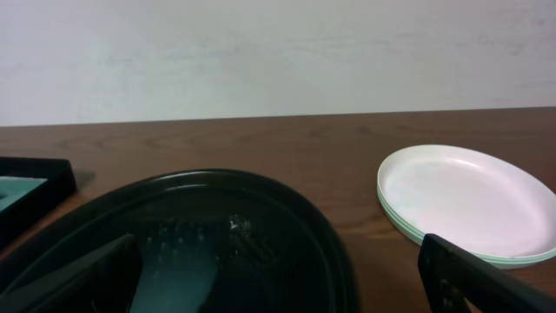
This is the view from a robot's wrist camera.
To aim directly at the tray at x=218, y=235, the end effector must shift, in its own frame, down.
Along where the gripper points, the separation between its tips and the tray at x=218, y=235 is 0.186 m.
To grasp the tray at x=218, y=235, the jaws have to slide left.
